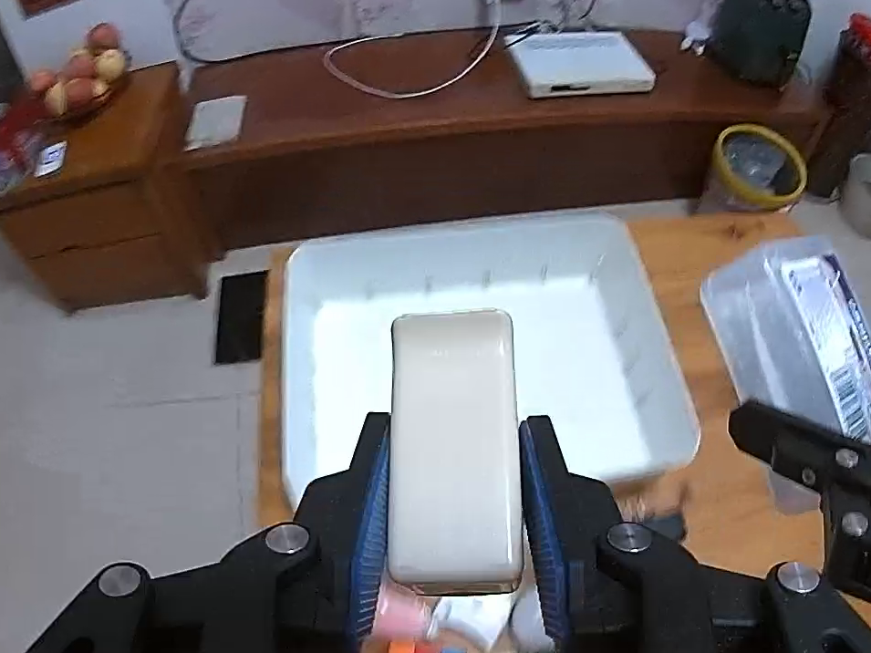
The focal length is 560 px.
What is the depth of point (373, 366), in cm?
50.2
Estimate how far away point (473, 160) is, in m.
1.26
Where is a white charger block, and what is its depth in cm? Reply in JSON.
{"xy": [455, 516], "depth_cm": 9.4}
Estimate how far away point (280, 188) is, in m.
1.24
